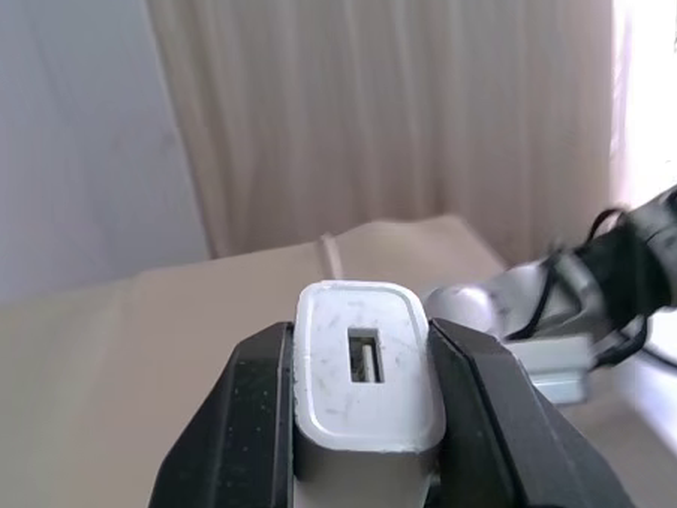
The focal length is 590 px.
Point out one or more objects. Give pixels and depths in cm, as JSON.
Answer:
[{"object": "small rectangular port", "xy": [363, 357], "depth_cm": 9.4}]

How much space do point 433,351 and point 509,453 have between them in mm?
31

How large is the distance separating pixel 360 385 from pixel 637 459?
293mm

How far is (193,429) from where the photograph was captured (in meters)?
0.067

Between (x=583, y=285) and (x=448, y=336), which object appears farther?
(x=583, y=285)

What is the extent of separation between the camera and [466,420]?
0.074 metres

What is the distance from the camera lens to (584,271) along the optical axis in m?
0.359

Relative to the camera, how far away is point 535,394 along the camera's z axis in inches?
2.86

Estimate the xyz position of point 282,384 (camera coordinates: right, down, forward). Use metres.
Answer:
(-0.007, 0.017, 0.075)

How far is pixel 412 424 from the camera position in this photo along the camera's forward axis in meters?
0.081

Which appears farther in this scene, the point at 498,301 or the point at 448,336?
the point at 498,301

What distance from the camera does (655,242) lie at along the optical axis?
0.339m

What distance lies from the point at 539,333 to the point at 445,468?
29.8 centimetres

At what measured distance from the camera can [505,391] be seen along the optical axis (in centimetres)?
7.2

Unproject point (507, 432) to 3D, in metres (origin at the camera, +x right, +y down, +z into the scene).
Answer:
(0.019, 0.020, 0.066)

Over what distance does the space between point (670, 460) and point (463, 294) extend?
0.139m

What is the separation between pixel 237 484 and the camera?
60mm
